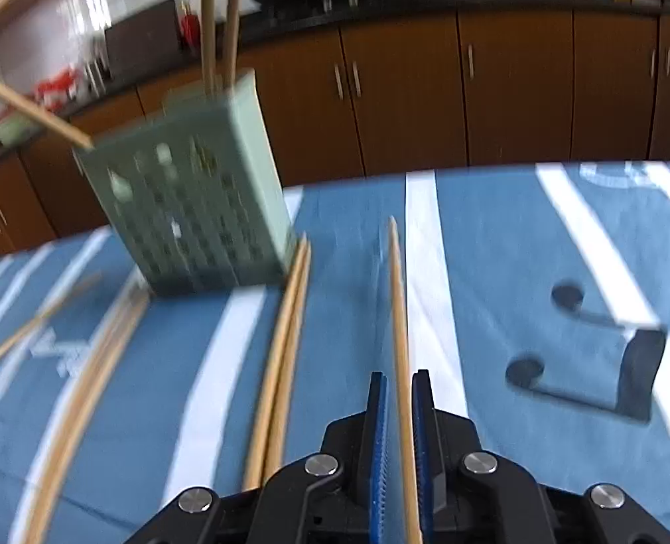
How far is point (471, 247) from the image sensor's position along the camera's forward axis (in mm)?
295

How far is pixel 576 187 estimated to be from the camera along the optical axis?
33.4 centimetres

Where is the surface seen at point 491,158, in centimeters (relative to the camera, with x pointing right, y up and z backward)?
(57.4, 43.0, -141.6)

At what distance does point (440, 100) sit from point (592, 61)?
59.6cm

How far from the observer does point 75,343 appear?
31.4 cm

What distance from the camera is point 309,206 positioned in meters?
0.395

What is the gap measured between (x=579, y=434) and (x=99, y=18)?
96.84 inches

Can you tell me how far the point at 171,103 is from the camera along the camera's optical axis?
28.1 cm

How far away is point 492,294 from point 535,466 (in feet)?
0.401

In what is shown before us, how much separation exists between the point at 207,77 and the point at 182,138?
4.5 centimetres

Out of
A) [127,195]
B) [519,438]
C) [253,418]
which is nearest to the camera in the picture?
[519,438]

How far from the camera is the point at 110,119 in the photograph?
1372 mm

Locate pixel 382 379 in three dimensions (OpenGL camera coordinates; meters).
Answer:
(0.013, -0.031, -0.116)

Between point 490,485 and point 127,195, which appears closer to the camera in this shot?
point 490,485

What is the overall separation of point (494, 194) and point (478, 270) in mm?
111

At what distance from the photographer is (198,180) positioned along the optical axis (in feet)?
0.840

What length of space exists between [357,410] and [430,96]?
4.303 ft

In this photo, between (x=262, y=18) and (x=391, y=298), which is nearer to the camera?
(x=391, y=298)

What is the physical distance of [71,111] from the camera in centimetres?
134.5

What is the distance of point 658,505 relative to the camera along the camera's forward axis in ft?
0.386

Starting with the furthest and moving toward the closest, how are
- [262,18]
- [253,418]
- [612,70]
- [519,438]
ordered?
[262,18] > [612,70] > [253,418] > [519,438]

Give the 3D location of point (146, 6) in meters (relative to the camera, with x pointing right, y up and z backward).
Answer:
(-1.002, 1.304, -1.572)

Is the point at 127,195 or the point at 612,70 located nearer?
the point at 127,195
